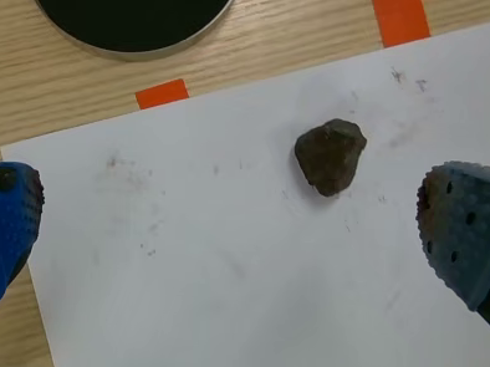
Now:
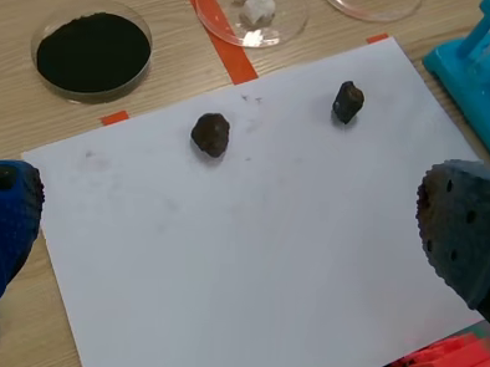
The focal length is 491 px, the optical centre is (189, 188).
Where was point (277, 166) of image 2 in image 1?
hidden
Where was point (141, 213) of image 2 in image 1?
[193, 279]
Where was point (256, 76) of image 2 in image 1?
[428, 33]
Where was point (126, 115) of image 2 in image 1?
[183, 89]
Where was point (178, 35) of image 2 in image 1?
out of view
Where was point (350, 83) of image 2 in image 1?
out of view
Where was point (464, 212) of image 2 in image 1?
on the gripper
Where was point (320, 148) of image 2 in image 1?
out of view
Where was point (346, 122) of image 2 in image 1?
out of view
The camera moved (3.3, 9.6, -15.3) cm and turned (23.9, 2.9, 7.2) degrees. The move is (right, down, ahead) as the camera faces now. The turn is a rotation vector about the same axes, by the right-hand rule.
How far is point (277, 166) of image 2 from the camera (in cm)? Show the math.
Match in image 1: hidden, so can't triangulate
Depth by eye: about 33.6 cm
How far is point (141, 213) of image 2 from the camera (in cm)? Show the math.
Match in image 1: (193, 279)
Lens distortion: small
Without the rotation = (193, 279) rotated by (-23.9, -2.9, -7.2) degrees = (194, 524)
Shift in y = 524 - 213 = 311 px
Pixels from centre = 524 - 188 = 336 px
Depth = (focal length * move down - pixels from centre * move ahead) / shift = (491 * 9.6 - 336 * (-15.3)) / 311 = (4713.6 - (-5140.8)) / 311 = 9854.4 / 311 = 31.7 cm
